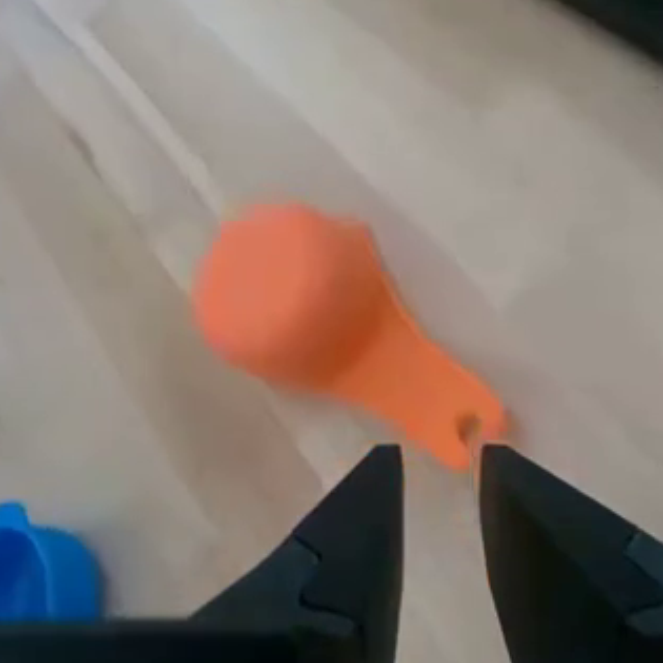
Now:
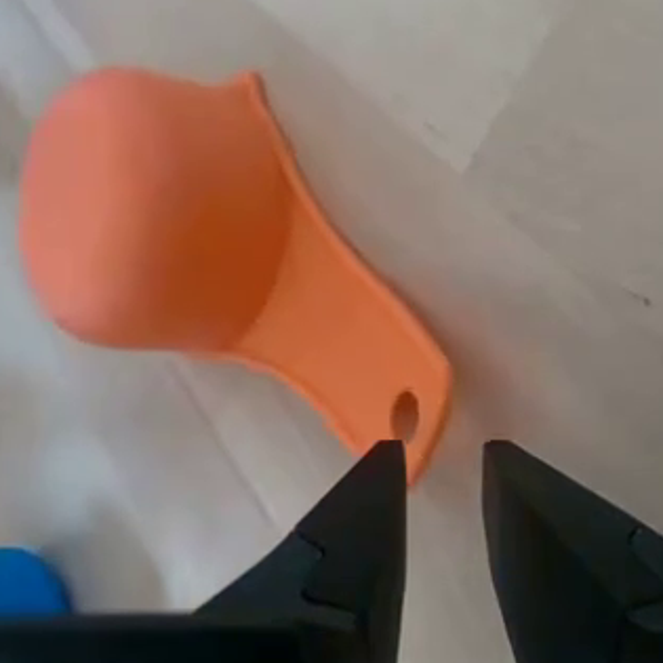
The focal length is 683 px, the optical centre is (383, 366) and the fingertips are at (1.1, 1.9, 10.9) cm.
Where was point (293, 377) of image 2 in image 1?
[381, 409]
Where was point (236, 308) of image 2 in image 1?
[336, 361]
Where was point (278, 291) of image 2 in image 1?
[369, 354]
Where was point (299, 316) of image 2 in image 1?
[390, 372]
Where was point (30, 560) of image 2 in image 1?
[73, 542]
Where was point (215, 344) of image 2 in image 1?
[317, 383]
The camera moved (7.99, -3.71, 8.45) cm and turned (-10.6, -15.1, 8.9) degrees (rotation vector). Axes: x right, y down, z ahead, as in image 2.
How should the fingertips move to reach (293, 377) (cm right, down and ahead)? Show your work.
Same point in image 1: (381, 409)
Lens distortion: small
Without the rotation = (381, 409) rotated by (10.6, 15.1, -8.9) degrees = (562, 266)
Shift in x = 562 − 293 = 269 px
Pixels from centre = 562 − 383 = 179 px
Depth = (focal length × move right − pixels from centre × move ahead) / shift = (683 × 7.99 − 179 × 8.45) / 269 = (5457.17 − 1512.55) / 269 = 3944.62 / 269 = 14.7 cm
Right of the camera = (x − centre x) × depth / focal length = (293 − 383) × 14.7 / 683 = -1.9 cm
Down from the camera = (y − centre y) × depth / focal length = (377 − 366) × 14.7 / 683 = 0.2 cm
From the fingertips = (right, down, depth) − fingertips = (-1.9, 0.2, 14.7) − (1.1, 1.9, 10.9) = (-3.0, -1.7, 3.8) cm
Is that point where the fingertips would close? no
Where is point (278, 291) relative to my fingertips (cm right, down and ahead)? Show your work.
Same point in image 1: (369, 354)
Lens distortion: small
Without the rotation = (369, 354) rotated by (10.6, 15.1, -8.9) degrees = (542, 211)
Shift in x = 542 − 278 = 264 px
Pixels from centre = 542 − 383 = 159 px
Depth = (focal length × move right − pixels from centre × move ahead) / shift = (683 × 7.99 − 159 × 8.45) / 264 = (5457.17 − 1343.55) / 264 = 4113.62 / 264 = 15.6 cm
Right of the camera = (x − centre x) × depth / focal length = (278 − 383) × 15.6 / 683 = -2.4 cm
Down from the camera = (y − centre y) × depth / focal length = (291 − 366) × 15.6 / 683 = -1.7 cm
From the fingertips = (right, down, depth) − fingertips = (-2.4, -1.7, 15.6) − (1.1, 1.9, 10.9) = (-3.5, -3.6, 4.7) cm
Is that point where the fingertips would close? no
